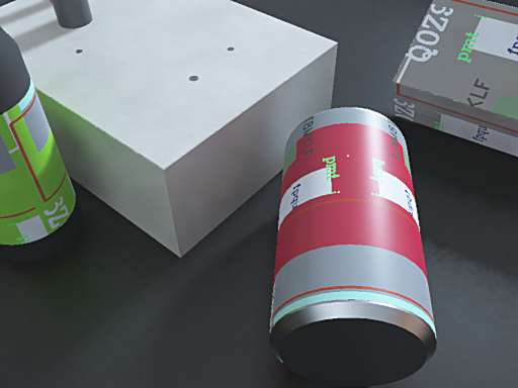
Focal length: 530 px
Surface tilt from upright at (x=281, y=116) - 0 deg
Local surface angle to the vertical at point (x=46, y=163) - 0 deg
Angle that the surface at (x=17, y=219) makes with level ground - 90 deg
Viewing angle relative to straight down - 44 deg
